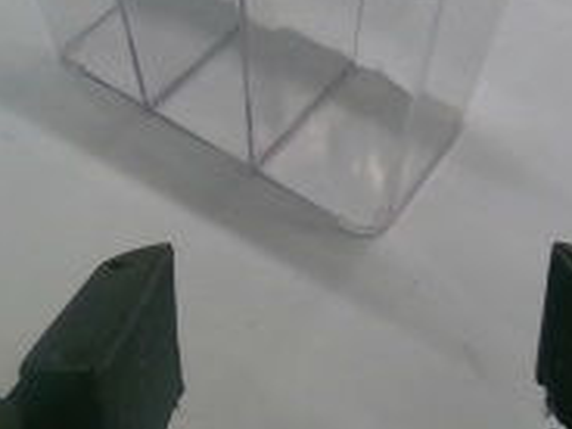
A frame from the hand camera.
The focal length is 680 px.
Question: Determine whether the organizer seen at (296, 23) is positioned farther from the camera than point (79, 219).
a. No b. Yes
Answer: a.

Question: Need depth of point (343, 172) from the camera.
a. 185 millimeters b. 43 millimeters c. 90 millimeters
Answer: a.

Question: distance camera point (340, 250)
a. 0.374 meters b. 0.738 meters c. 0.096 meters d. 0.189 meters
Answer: d.

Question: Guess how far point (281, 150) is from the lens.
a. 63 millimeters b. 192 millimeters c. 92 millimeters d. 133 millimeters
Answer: b.

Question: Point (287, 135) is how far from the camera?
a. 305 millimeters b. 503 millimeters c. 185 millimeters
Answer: c.

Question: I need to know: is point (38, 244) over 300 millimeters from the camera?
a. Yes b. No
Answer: b.

